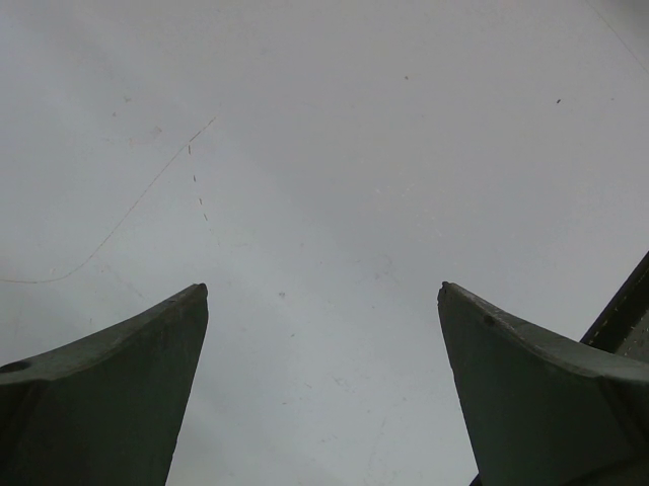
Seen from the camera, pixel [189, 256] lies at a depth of 260 mm.
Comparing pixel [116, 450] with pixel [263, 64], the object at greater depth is pixel [263, 64].
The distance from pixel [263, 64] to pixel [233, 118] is 44 mm.
